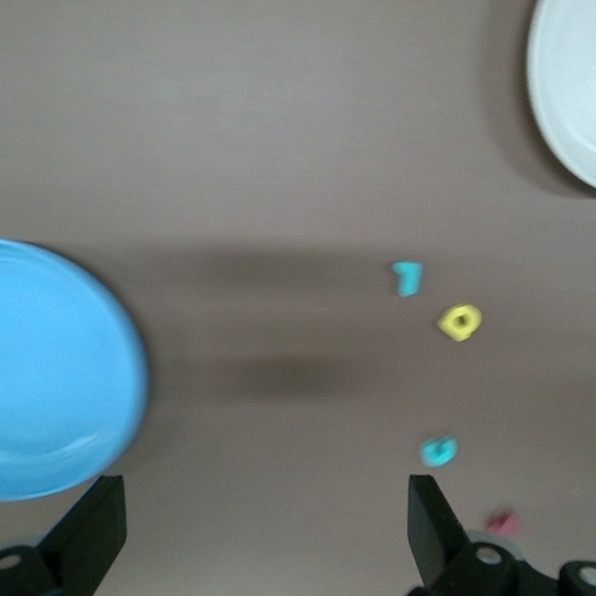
Operator: State the lateral offset of the blue plate at <3, 365> with respect to the gripper tips. Reply in plain English.
Robot: Should be 209 mm to the left.
Operator: Distance from the jaw tips to the blue plate at <3, 365> along the approach axis? Reply in plain English.
Robot: It's 190 mm.
